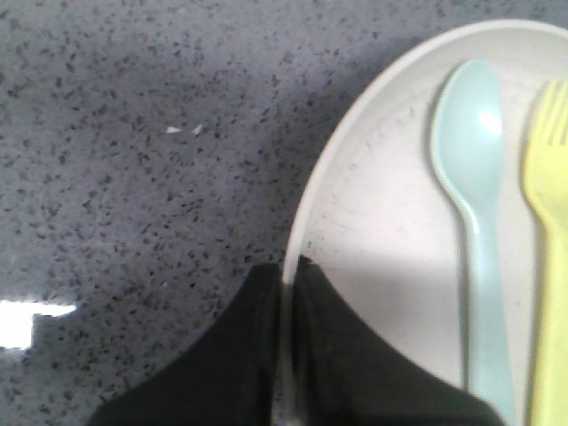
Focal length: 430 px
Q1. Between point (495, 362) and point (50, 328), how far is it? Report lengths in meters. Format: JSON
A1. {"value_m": 0.164}

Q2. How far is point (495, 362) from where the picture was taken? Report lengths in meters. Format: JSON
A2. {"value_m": 0.174}

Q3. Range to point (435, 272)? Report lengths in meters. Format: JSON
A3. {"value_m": 0.168}

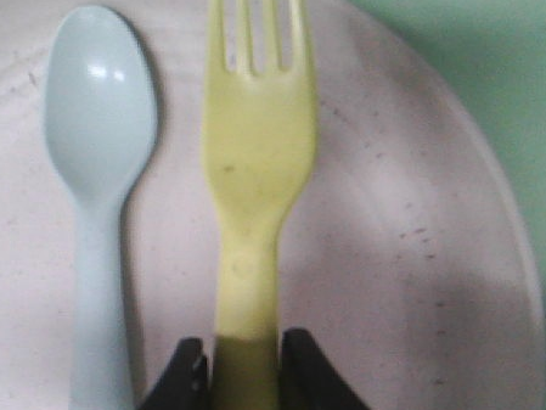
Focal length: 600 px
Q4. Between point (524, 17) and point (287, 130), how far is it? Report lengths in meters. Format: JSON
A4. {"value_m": 0.097}

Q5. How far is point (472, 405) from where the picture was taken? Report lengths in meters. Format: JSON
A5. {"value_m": 0.157}

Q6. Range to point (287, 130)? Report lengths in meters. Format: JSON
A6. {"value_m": 0.125}

